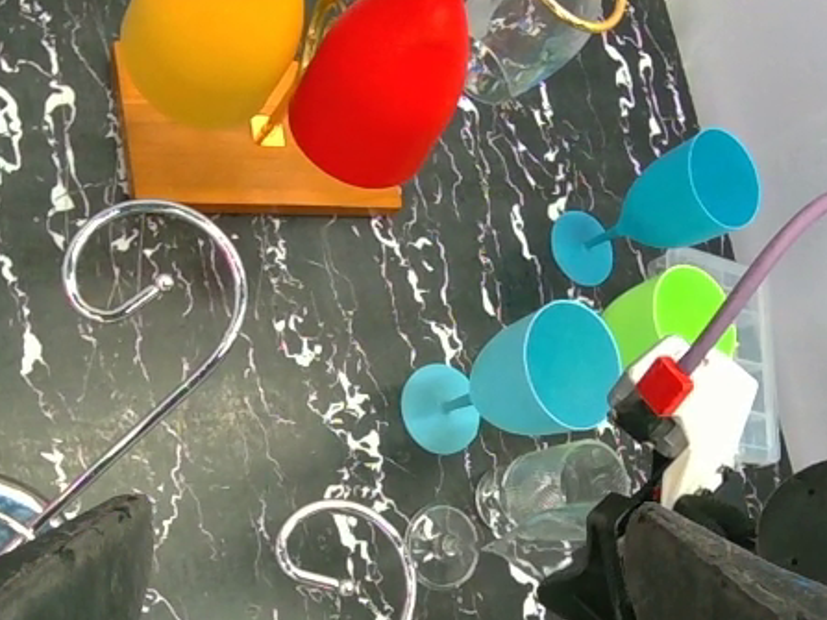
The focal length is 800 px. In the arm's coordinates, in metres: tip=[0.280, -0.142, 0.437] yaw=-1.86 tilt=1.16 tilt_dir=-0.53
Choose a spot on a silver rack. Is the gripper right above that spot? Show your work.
Silver rack: at (23, 513)
Spot straight below the gripper: (71, 573)
Offset right in the picture: about -0.032 m
Offset up in the picture: about 0.034 m
Picture right, in the arm's axes = (cos(yaw), sin(yaw)) = (cos(-1.86), sin(-1.86)) = (-0.285, -0.958)
Picture up, in the arm's axes = (-sin(yaw), cos(yaw)) = (0.958, -0.285)
Move = offset right * picture right + offset up * picture up = -0.032 * (-0.285, -0.958) + 0.034 * (0.958, -0.285) = (0.042, 0.021) m
Goal = tip + move = (0.280, -0.142) + (0.042, 0.021) = (0.322, -0.121) m
Distance to move = sqrt(0.042^2 + 0.021^2) = 0.047 m
Lined up (within 0.02 m)? 0.047 >= 0.02, so no
